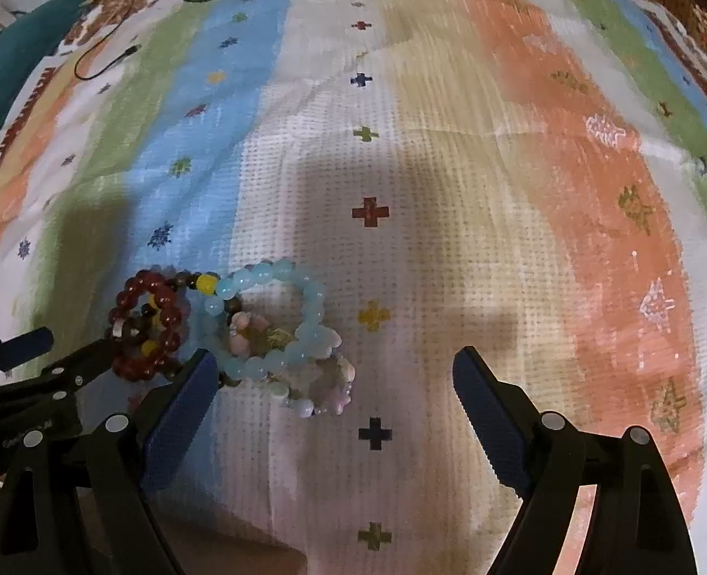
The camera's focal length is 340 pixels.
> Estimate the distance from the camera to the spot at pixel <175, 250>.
19.6 centimetres
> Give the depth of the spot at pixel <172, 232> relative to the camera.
20.0 centimetres
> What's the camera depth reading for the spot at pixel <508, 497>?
13.1 centimetres
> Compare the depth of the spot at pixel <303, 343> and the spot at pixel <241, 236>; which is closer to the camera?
The spot at pixel <303, 343>
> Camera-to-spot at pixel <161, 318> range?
17.1 centimetres
